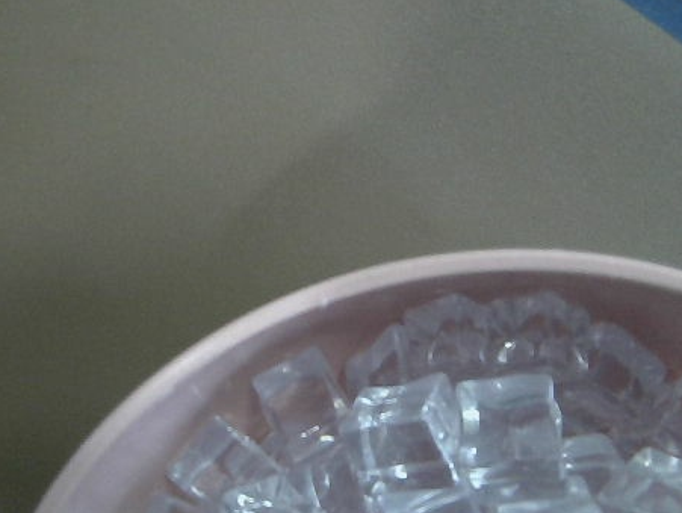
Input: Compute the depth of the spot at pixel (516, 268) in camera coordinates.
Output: About 0.119 metres.
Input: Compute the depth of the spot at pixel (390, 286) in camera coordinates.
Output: About 0.121 metres.
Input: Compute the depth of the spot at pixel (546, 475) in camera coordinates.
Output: About 0.163 metres.
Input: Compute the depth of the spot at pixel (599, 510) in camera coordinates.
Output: About 0.161 metres.
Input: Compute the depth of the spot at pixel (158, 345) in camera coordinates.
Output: About 0.219 metres.
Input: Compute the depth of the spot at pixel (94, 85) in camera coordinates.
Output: About 0.212 metres.
